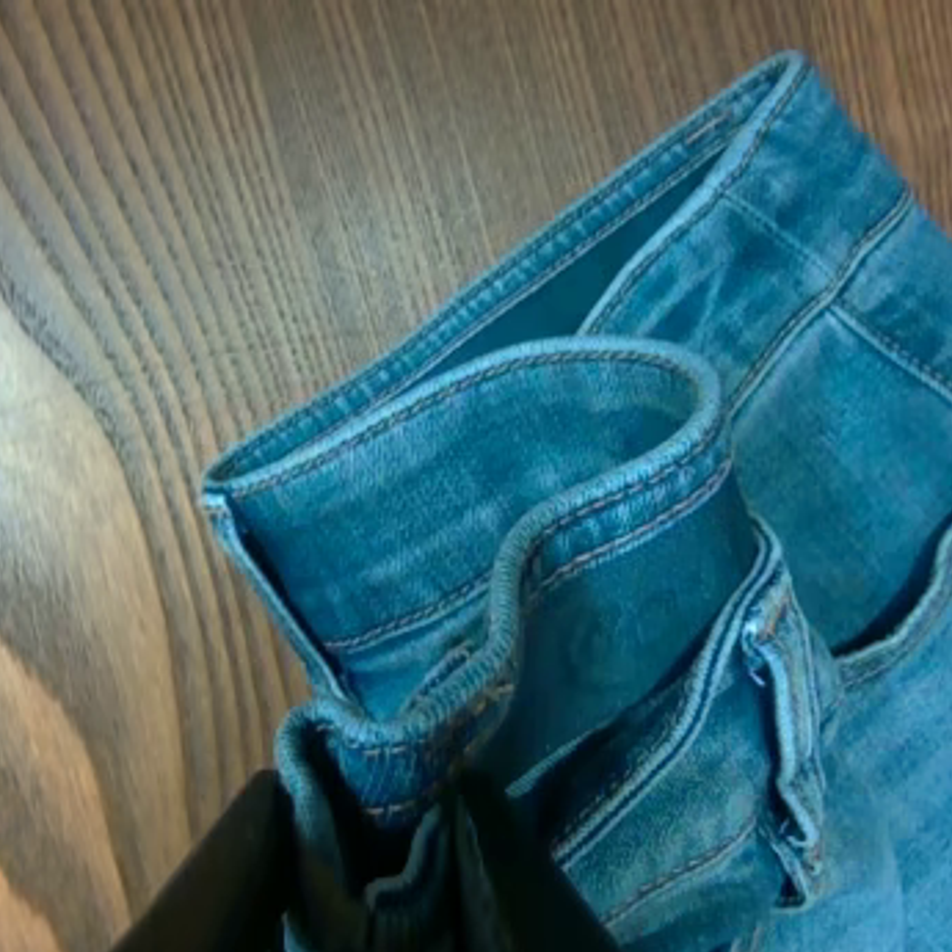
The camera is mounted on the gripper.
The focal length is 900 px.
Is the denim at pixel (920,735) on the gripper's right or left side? Right.
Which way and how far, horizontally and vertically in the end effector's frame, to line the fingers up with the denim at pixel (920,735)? 12.1cm right and 6.2cm down.
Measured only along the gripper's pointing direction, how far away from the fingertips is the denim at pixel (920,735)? About 8.4cm.
